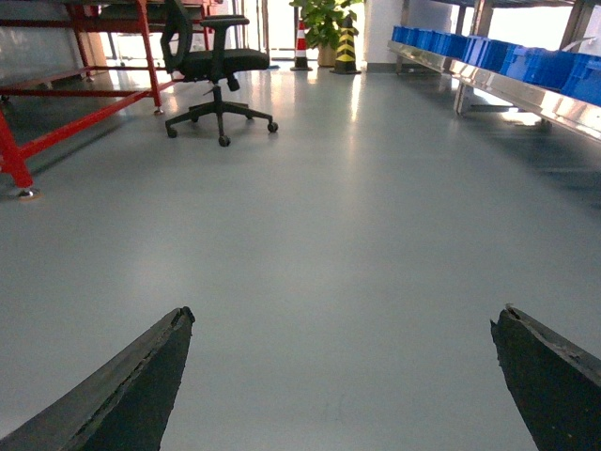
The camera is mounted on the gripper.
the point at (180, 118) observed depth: 217.7 cm
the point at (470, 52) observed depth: 222.0 cm
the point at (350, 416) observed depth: 70.2 cm
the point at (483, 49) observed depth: 207.3 cm
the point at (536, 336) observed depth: 8.2 cm
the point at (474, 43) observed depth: 217.4 cm
